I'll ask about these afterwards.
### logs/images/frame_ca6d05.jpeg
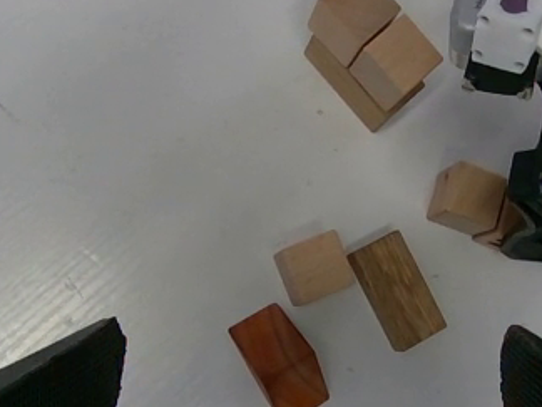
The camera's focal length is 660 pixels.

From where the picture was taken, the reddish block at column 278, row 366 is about 0.320 m away.
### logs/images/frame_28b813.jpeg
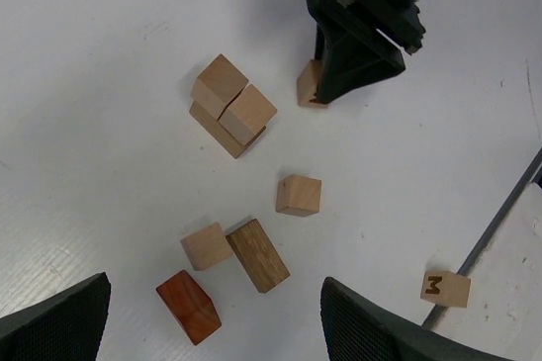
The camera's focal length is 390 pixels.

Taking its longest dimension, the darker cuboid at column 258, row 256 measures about 0.061 m.
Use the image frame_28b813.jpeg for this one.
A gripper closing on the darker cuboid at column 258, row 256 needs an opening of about 0.033 m.
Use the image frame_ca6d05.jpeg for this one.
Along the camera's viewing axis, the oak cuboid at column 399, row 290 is 0.352 m out.
